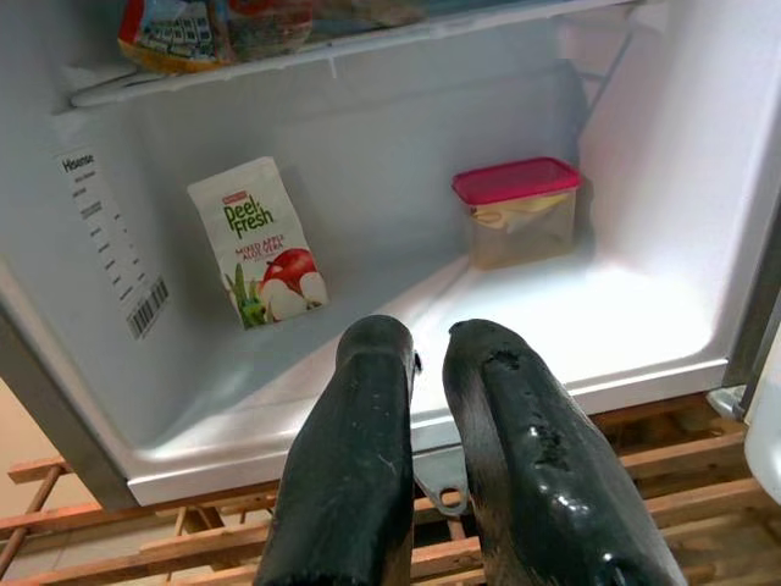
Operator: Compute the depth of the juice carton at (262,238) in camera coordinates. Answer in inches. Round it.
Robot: 15 inches.
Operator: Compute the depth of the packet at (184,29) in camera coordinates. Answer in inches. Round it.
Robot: 12 inches.
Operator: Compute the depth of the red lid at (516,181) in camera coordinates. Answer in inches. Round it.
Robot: 16 inches.
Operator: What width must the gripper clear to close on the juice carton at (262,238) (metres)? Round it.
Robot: 0.07 metres.
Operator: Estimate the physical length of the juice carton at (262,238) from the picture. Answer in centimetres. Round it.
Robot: 12 centimetres.
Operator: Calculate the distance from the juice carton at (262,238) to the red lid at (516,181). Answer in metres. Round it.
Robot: 0.22 metres.
